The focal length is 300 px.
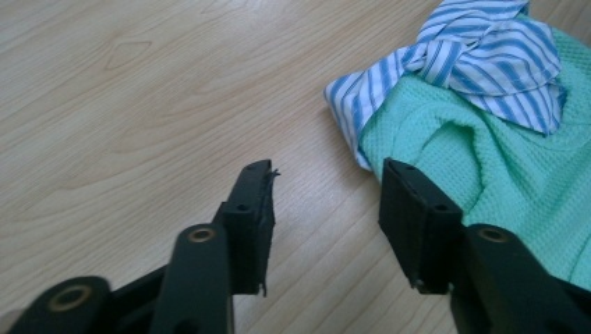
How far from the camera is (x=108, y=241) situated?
14.2 centimetres

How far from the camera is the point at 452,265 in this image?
0.242 feet

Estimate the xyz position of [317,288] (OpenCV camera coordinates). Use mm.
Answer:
(10, 55, 135)

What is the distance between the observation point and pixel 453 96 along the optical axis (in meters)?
0.157

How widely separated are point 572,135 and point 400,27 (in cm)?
11.2

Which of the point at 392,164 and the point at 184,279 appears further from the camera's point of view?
the point at 392,164

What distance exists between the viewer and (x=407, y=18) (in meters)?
0.196

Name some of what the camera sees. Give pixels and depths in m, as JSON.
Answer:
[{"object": "green knit", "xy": [481, 167], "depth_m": 0.149}, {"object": "striped collar", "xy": [481, 59], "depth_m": 0.152}]

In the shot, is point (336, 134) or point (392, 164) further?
point (336, 134)

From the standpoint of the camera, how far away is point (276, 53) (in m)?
0.184

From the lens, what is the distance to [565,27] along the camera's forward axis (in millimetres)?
194

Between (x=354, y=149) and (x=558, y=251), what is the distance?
105mm

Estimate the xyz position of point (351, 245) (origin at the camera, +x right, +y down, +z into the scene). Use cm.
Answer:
(2.6, 3.7, 14.2)

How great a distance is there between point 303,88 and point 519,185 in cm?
12.3

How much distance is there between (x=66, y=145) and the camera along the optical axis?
0.523 feet

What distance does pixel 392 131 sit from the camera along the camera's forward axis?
14.6 centimetres

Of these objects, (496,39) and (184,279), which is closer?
(184,279)

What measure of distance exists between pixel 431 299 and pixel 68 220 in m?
0.174
